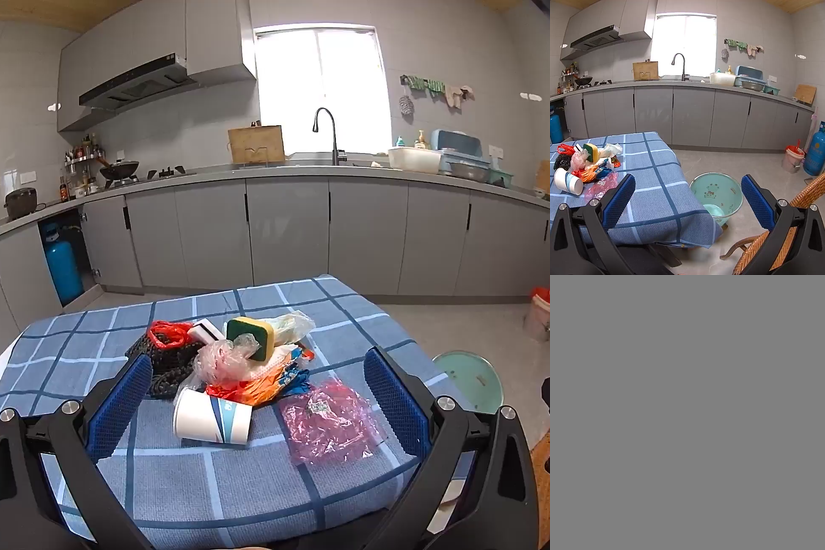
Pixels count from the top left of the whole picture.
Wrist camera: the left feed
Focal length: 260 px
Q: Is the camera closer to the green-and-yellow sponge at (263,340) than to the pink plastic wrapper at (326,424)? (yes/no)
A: No.
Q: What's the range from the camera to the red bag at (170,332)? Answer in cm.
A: I'd estimate 37.1cm.
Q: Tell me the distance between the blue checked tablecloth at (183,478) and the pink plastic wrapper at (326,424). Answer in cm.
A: Best guess: 18.1cm.
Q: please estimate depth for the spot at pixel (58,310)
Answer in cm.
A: 129.5cm.
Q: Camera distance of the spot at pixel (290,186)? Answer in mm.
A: I'd estimate 1262mm.
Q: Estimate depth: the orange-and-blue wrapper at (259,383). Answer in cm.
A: It's about 33.4cm away.
